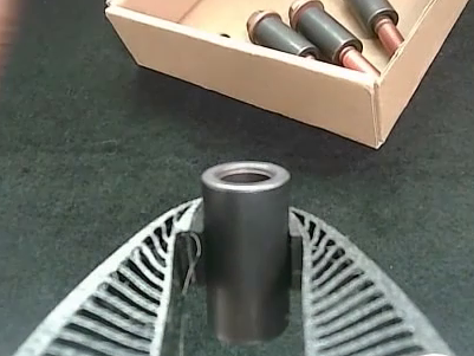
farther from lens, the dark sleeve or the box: the box
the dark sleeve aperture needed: 0.7 in
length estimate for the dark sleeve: 1.5 in
